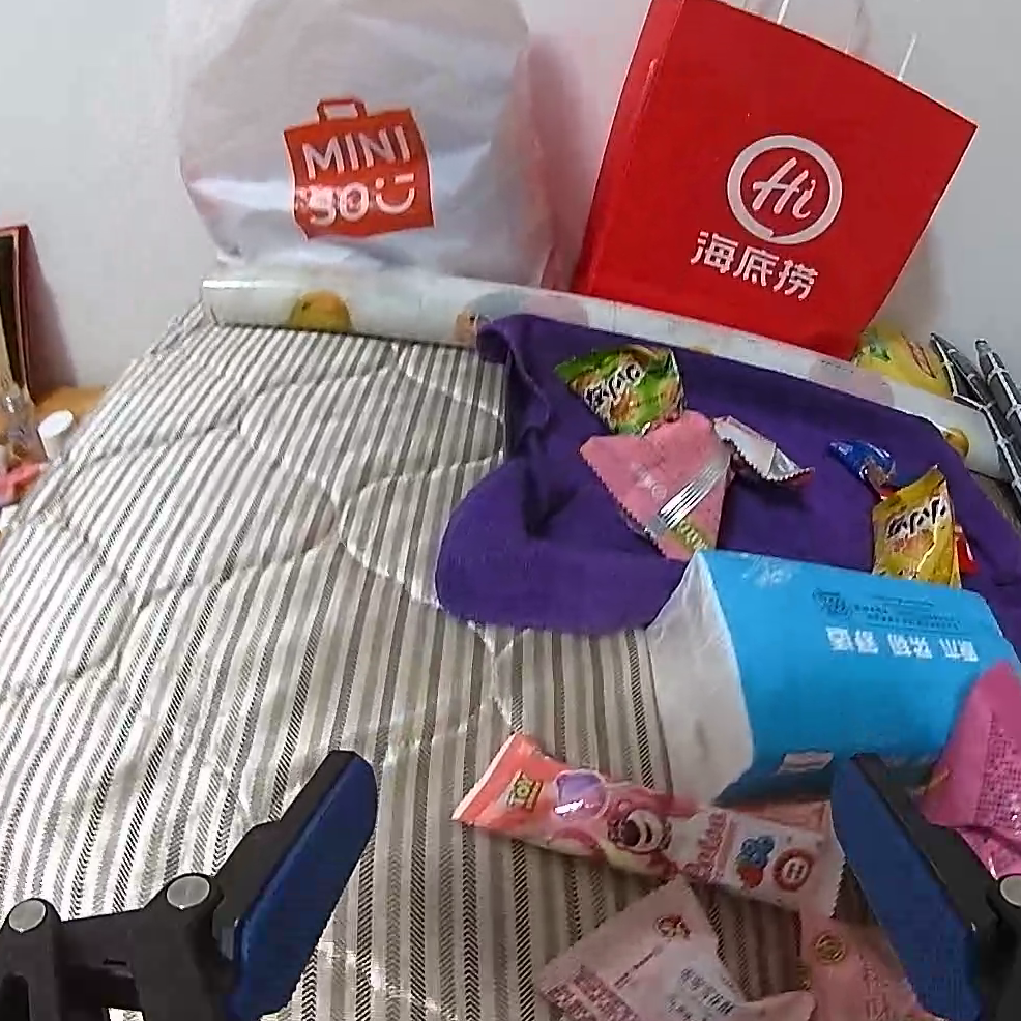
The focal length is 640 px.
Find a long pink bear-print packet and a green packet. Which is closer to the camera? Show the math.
Long pink bear-print packet: at (647, 824), depth: about 18.5 cm
Green packet: at (624, 385), depth: about 33.1 cm
Comparison: 18.5 < 33.1
Closer to the camera: long pink bear-print packet
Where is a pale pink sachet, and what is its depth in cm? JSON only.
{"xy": [676, 995], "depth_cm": 15.4}
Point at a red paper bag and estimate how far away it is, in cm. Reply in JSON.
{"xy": [769, 188], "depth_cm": 36.7}
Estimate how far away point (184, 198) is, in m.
0.394
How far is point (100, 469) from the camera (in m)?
0.241
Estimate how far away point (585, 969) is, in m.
0.163
